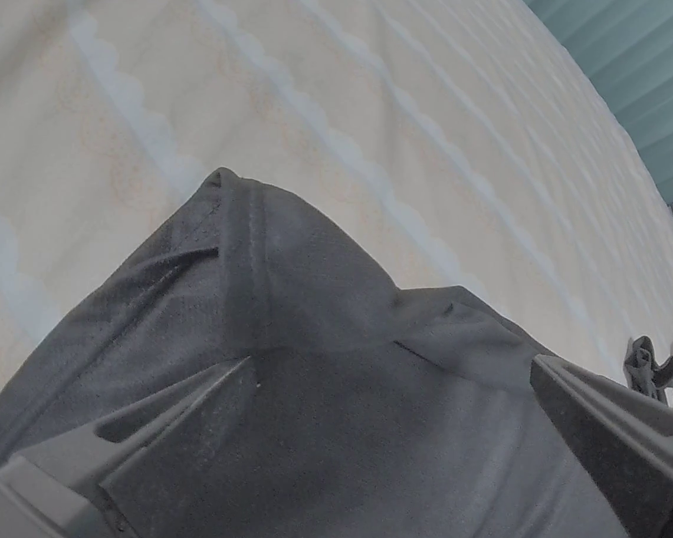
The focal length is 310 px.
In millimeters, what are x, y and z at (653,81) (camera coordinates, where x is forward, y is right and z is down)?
(647, 1235, -700)

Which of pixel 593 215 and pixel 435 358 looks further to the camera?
pixel 593 215

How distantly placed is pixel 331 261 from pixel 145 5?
18.3cm

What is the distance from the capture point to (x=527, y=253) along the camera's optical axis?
204mm

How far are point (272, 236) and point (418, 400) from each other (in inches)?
3.86

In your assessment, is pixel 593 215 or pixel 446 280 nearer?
pixel 446 280

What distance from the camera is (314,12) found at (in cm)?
17.7

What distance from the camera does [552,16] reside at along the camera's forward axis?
754 millimetres

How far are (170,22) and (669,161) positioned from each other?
5.647 feet

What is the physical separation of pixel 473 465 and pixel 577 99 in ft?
2.260

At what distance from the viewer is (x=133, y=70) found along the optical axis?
117 millimetres

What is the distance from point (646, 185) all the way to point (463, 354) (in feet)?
3.094

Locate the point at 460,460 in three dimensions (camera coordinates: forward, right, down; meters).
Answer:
(0.136, 0.057, 0.099)

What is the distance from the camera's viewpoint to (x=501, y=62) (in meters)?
0.299

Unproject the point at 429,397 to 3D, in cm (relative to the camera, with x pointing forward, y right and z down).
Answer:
(13.7, 4.2, 6.2)

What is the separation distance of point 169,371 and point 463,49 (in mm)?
371

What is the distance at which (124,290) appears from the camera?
0.099m

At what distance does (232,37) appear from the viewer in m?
0.144

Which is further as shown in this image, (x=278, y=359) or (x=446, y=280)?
(x=446, y=280)

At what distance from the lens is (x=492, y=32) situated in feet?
1.077

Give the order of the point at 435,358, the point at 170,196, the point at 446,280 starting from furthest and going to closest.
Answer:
1. the point at 446,280
2. the point at 435,358
3. the point at 170,196

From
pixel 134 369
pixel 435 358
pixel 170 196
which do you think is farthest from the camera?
pixel 435 358

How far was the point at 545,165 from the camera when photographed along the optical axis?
0.855ft
